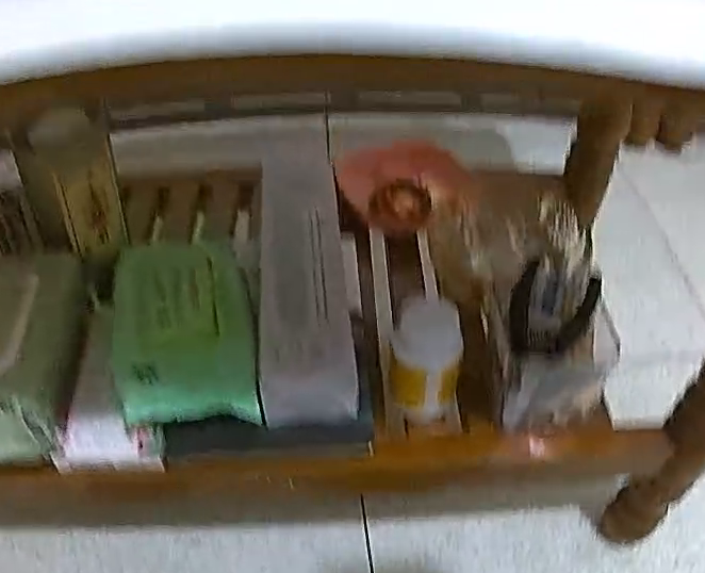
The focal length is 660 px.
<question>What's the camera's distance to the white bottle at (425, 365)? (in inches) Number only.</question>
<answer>16.9</answer>
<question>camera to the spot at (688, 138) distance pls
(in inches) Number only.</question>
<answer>43.2</answer>
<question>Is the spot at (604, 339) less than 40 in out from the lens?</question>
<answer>Yes.</answer>
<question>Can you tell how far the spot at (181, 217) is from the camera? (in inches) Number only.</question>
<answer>25.2</answer>
